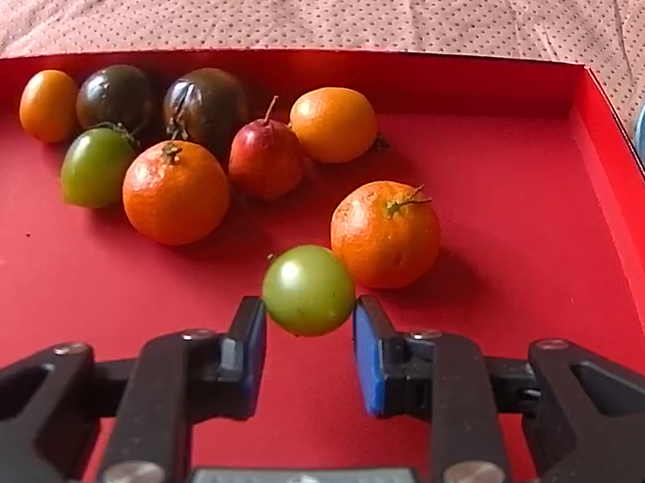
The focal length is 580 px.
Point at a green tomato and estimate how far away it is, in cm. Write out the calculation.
Position in the image: (306, 288)
Edge pixels: (284, 253), (331, 330)
Size in the image = sqrt((331 - 284)^2 + (330 - 253)^2) = 90 px
True size: about 2.5 cm
Distance = focal length * true size / size in the image = 580 * 2.5 / 90 = 16.1 cm
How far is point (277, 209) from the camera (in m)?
0.234
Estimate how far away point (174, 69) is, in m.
0.261
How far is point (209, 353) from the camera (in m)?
0.110
